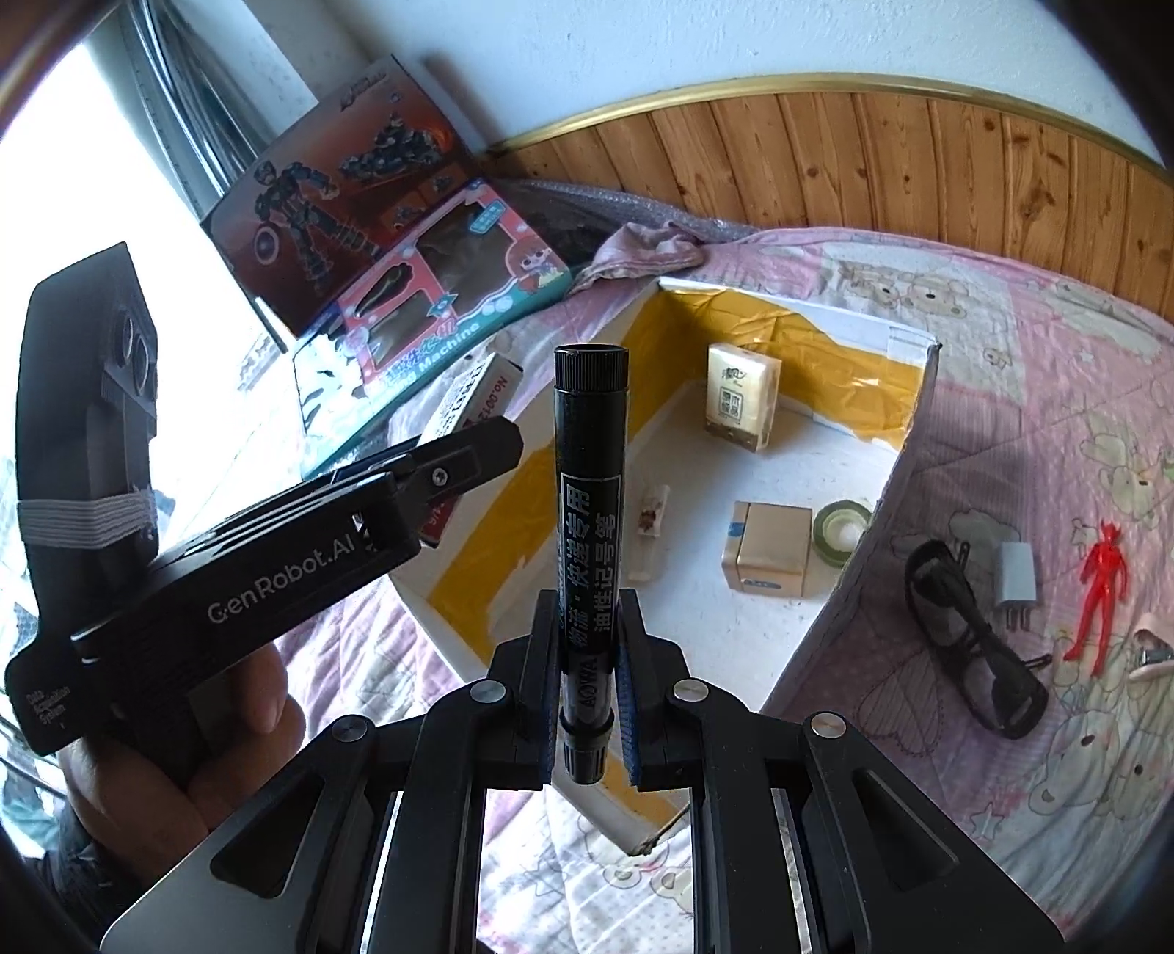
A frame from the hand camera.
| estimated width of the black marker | 1.3 centimeters. |
